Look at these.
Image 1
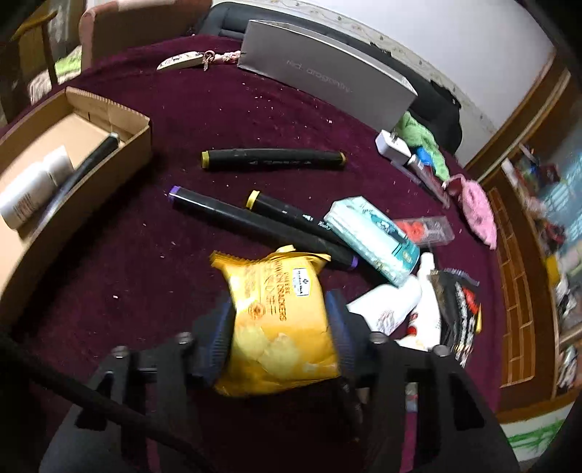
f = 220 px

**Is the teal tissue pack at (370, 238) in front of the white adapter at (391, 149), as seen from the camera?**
yes

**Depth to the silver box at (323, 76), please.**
around 26.6 cm

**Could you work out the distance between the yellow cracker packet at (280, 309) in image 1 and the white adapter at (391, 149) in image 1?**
around 27.3 cm

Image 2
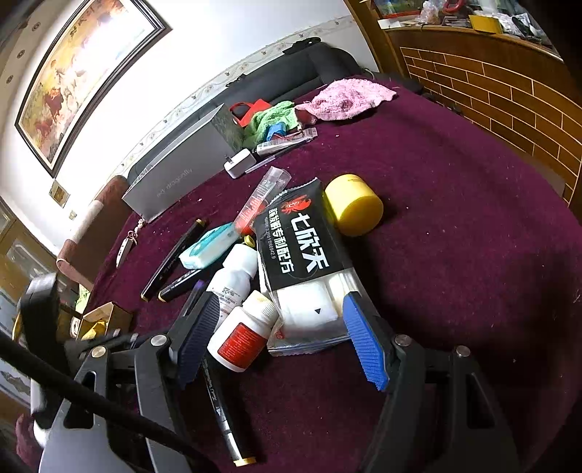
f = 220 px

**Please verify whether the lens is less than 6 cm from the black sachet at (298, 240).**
no

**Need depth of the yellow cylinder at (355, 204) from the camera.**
around 14.8 cm

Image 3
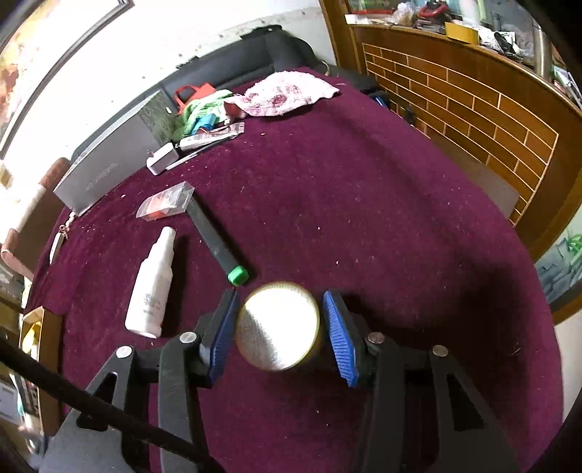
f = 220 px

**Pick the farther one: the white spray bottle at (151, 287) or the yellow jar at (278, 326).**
the white spray bottle

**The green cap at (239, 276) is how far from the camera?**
around 14.7 cm

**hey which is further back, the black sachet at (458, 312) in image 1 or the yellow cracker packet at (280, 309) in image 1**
the black sachet

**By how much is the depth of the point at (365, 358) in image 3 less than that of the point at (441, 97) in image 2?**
55.3 cm

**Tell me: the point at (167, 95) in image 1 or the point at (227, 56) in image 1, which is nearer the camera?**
the point at (167, 95) in image 1

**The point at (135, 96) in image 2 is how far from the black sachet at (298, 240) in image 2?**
around 184.6 cm

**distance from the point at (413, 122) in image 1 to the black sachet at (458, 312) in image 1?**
around 42.0 cm

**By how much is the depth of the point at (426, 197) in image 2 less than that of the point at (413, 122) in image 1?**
21.4 cm

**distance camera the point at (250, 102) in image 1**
around 24.7 cm

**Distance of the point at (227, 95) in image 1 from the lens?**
around 24.2 cm

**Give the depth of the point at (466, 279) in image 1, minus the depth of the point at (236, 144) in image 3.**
-12.0 cm

